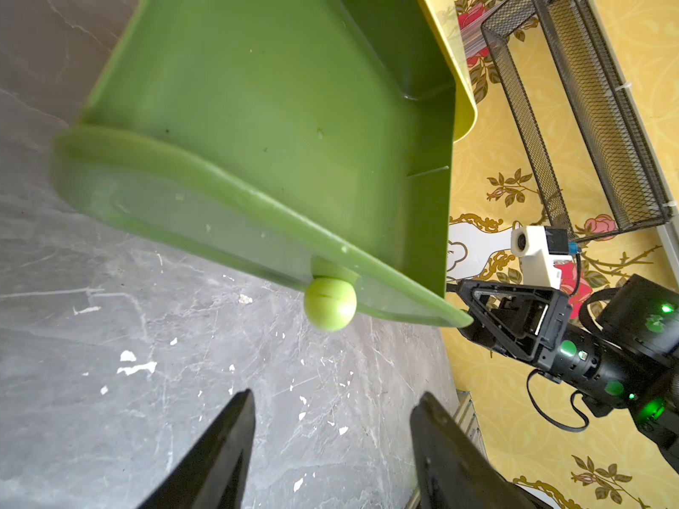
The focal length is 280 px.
how far between point (543, 112) and point (630, 198)
Answer in centimeters. A rough figure will do. Leave out the unit. Answer: 22
Tell me which of point (27, 174) and point (631, 216) is more distant from the lens. Answer: point (631, 216)
Depth order question: does point (630, 198) come after point (192, 472) going away from the camera? Write 1 for yes and 0 for no. Answer: 1
For point (460, 489) and point (543, 112), which is farther from the camera? Answer: point (543, 112)
Quick one: depth of point (80, 54), in centimeters? A rough figure will do. Leave out the unit. Answer: 21
How far do you reckon point (27, 174) is from point (80, 54), in centimeters? A rough figure will do. Leave out the unit. Answer: 11
